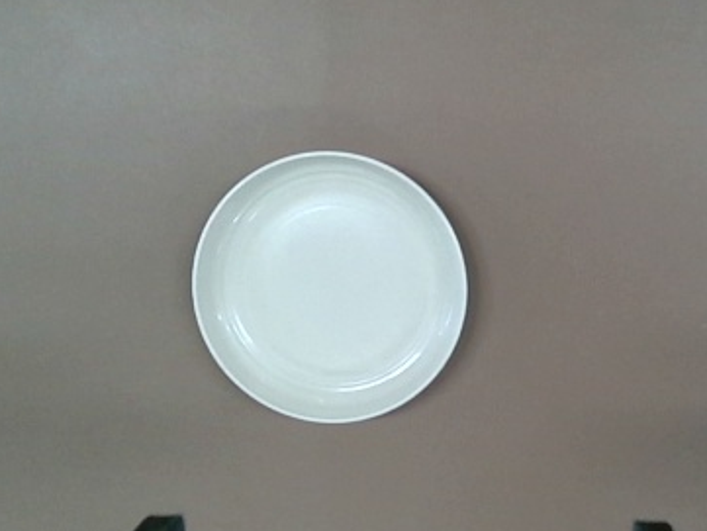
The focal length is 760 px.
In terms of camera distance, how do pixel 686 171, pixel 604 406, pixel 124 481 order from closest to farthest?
pixel 686 171
pixel 604 406
pixel 124 481

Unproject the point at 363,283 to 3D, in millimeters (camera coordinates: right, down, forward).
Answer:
(9, 13, 571)

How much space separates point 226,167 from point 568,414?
317mm

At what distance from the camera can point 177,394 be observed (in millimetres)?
613

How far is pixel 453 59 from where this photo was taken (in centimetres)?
53.9

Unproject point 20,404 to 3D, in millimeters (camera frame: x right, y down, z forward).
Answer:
(-258, 109, 636)

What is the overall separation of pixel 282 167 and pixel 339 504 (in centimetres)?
26.5

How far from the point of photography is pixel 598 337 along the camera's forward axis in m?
0.55

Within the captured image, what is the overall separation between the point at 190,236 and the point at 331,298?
0.381ft

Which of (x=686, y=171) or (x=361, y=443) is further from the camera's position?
(x=361, y=443)

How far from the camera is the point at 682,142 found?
519 millimetres

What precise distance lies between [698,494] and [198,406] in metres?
0.39

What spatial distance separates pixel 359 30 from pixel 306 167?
106 millimetres

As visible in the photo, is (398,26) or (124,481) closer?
(398,26)

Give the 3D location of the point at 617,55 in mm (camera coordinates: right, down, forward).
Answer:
(188, -150, 519)

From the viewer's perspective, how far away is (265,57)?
1.846 feet

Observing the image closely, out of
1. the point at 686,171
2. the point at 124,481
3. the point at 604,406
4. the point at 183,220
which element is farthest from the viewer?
the point at 124,481

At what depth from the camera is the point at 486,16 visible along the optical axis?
531mm

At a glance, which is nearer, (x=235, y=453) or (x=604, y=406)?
(x=604, y=406)

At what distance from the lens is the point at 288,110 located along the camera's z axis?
56.5 cm

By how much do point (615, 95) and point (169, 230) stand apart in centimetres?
34.5

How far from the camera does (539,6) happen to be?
0.52 metres

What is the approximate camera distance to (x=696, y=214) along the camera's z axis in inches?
20.64
